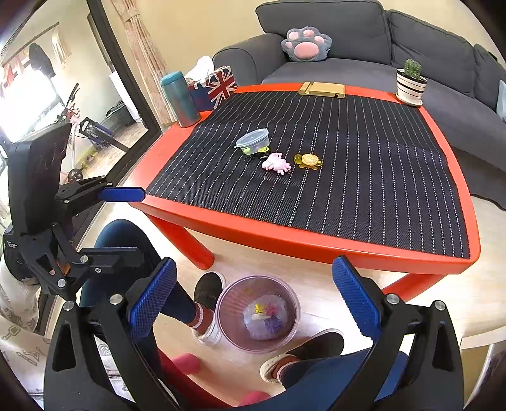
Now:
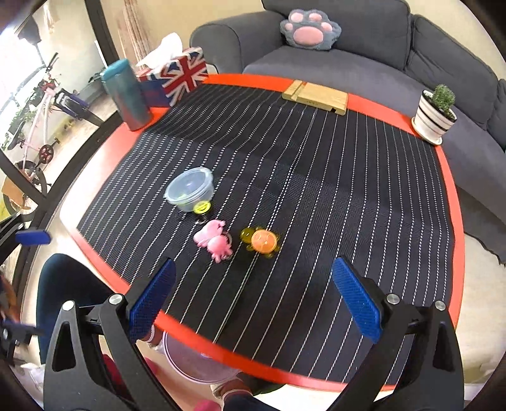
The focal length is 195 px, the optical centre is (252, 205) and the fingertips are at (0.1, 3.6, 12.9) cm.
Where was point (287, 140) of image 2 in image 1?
[309, 115]
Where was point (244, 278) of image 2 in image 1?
[302, 182]
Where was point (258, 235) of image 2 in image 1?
[305, 156]
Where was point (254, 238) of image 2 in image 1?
[303, 158]
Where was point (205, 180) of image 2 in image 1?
[264, 132]
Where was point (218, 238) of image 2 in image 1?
[280, 160]
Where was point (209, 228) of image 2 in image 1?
[272, 157]
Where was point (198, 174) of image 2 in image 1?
[257, 133]
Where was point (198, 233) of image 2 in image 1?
[264, 162]
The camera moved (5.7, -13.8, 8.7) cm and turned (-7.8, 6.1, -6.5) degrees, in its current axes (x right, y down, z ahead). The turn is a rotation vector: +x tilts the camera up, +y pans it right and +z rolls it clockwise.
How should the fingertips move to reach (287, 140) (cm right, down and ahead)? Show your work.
Same point in image 1: (309, 115)
Lens distortion: too large to triangulate
Estimated depth ≈ 28.2 cm
Right of the camera ≈ 5.4 cm
Down from the camera ≈ -9.9 cm
Offset = (right, down, depth) - fingertips = (5.4, -9.9, 28.2) - (0.1, 3.6, 12.9) = (5.3, -13.5, 15.3) cm
Between the fingers? no
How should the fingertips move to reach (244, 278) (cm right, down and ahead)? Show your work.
Same point in image 1: (302, 182)
Lens distortion: small
With the camera's turn undone = (302, 182) rotated by (7.8, -6.1, 6.5) degrees = (285, 160)
Shift in y = 160 - 278 = -118 px
Pixels from centre = 160 - 205 = -45 px
Depth = (focal length * move down - pixels from centre * move ahead) / shift = (195 * (-13.8) - (-45) * 8.7) / (-118) = (-2691 - (-391.5)) / (-118) = -2299.5 / (-118) = 19.5 cm
Right of the camera ≈ -0.8 cm
Down from the camera ≈ 7.7 cm
Offset = (right, down, depth) - fingertips = (-0.8, 7.7, 19.5) - (0.1, 3.6, 12.9) = (-0.9, 4.1, 6.6) cm
Between the fingers? no
